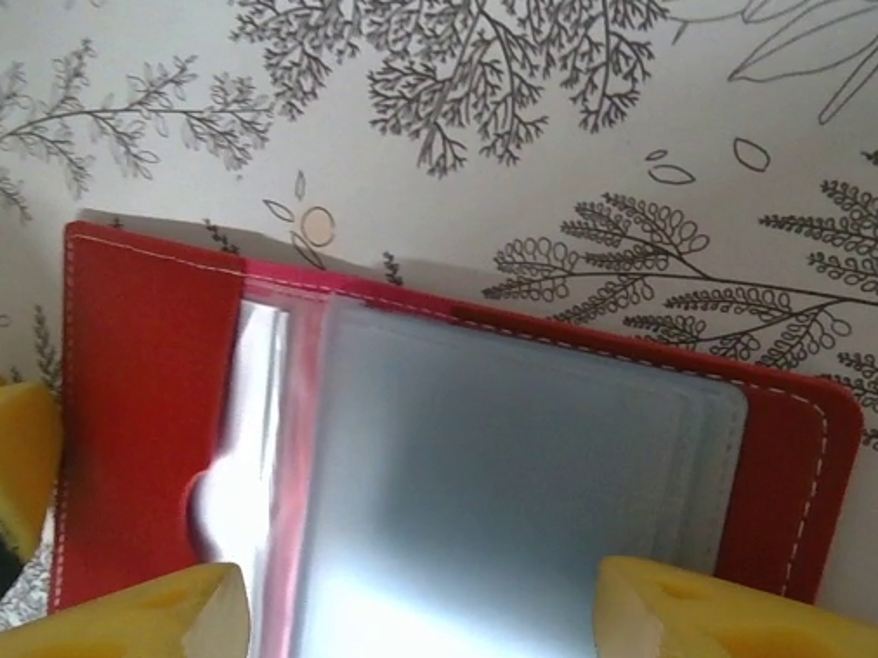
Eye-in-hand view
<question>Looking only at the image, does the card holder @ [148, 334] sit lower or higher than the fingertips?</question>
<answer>The card holder @ [148, 334] is higher in the image.</answer>
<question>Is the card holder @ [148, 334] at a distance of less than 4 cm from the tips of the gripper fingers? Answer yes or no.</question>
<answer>no</answer>
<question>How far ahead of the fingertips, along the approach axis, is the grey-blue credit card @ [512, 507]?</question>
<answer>Looks like 0.015 m.</answer>
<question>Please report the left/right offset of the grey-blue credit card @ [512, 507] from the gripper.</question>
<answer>About 0.015 m to the right.</answer>
